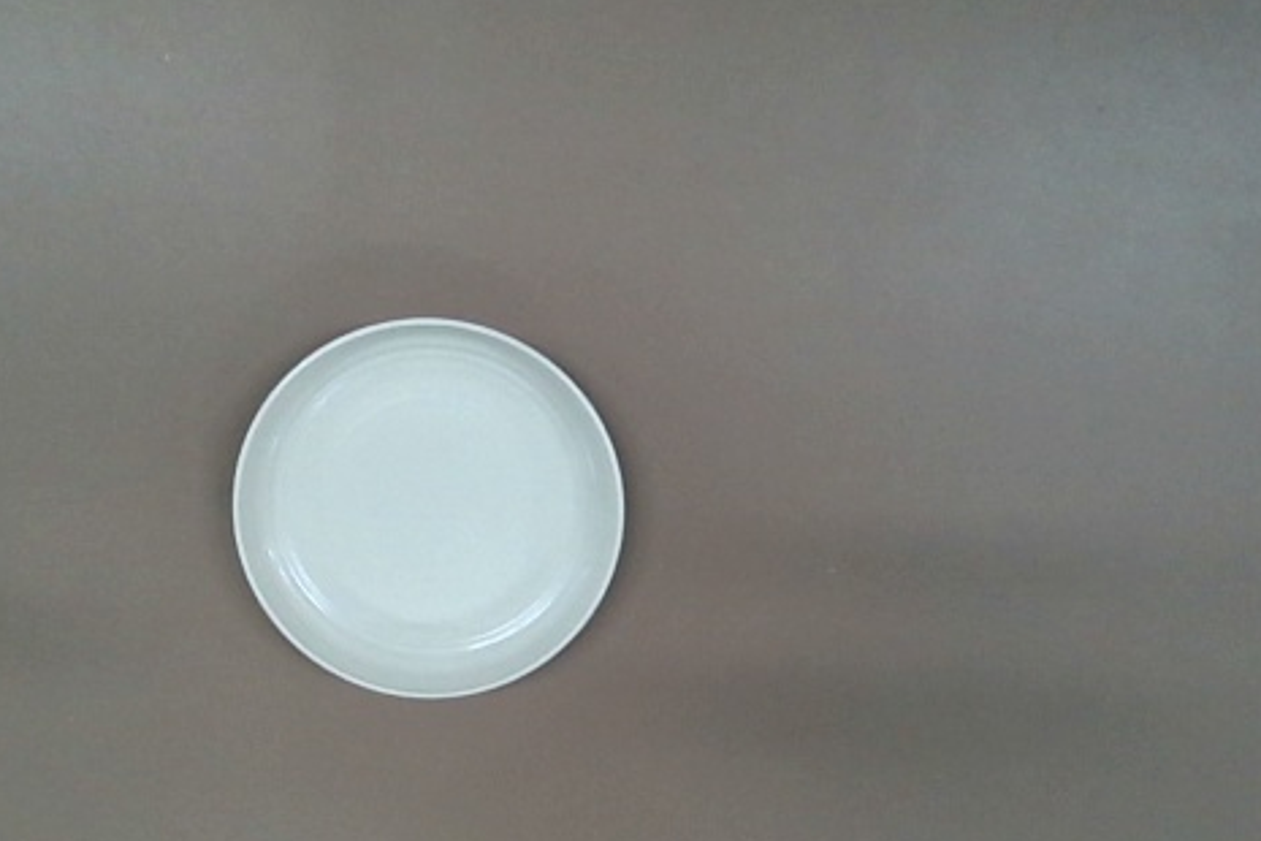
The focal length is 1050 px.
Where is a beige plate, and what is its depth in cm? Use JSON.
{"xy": [432, 505], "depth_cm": 55.5}
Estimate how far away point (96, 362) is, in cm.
53.9
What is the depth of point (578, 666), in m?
0.580
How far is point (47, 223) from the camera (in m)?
0.523
